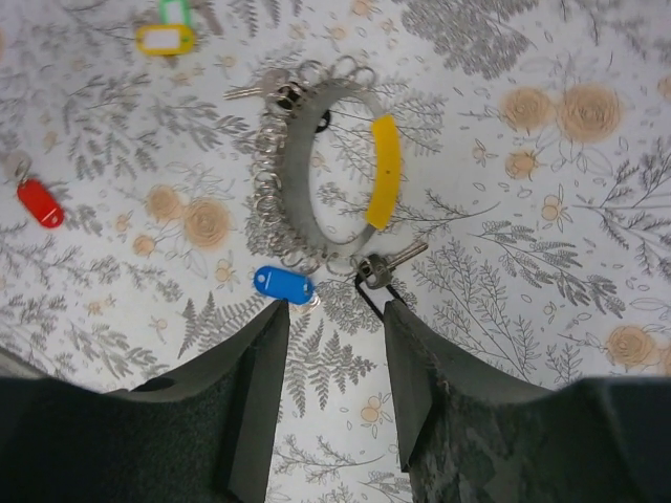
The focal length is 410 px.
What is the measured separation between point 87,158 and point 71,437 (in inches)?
14.61

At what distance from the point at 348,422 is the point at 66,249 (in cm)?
27.5

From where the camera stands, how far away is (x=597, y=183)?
0.906ft

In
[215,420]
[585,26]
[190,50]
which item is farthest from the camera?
[190,50]

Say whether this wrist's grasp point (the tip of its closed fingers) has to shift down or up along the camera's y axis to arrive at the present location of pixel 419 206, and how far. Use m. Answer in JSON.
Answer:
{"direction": "up", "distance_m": 0.054}

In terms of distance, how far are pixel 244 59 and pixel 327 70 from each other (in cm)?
6.7

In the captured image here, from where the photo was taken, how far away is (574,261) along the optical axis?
279 mm

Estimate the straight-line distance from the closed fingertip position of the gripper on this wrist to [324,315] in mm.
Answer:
162

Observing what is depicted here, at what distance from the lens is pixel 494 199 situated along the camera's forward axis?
28.8 cm

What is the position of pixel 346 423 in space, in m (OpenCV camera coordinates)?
(0.005, 0.126, 0.308)

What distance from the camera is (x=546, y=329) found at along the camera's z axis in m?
0.28

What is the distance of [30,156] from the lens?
350mm

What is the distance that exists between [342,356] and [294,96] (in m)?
0.20

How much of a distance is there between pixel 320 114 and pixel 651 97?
0.736ft

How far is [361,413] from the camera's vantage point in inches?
12.04

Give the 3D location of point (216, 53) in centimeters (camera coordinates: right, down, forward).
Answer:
(-9.6, -15.9, 32.0)

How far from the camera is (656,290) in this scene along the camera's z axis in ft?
0.89

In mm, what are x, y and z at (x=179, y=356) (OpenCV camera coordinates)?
(-129, 81, 330)

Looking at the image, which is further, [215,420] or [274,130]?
[274,130]

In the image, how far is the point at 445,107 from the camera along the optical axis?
292 mm

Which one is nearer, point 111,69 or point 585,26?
point 585,26

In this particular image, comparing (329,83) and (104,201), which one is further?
(104,201)

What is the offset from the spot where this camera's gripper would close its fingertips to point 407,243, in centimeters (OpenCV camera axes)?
(5.0, -2.8, 14.9)

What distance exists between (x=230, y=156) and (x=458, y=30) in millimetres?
192

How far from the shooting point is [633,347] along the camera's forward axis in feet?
0.90

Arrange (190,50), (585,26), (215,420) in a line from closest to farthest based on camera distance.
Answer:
(215,420), (585,26), (190,50)

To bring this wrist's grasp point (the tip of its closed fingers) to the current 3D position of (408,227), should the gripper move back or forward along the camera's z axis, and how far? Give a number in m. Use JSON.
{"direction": "forward", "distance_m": 0.148}
